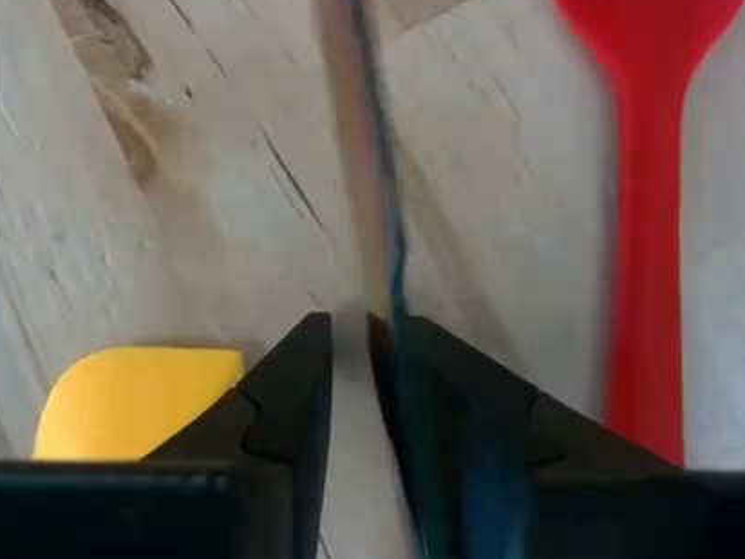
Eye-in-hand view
Is it wrong to say that the red spatula at (x=642, y=28) sits left of the thin strip at (x=366, y=190) from the camera's point of view?
Answer: Yes
If rows were numbered upward starting from the bottom edge, which of the red spatula at (x=642, y=28) or the thin strip at (x=366, y=190) would be in a higher-numbered row?
Answer: The red spatula
Which side of the frame, left or right, would you cut away to lose the thin strip at (x=366, y=190) while keeping the red spatula at (x=642, y=28)?
Answer: Left
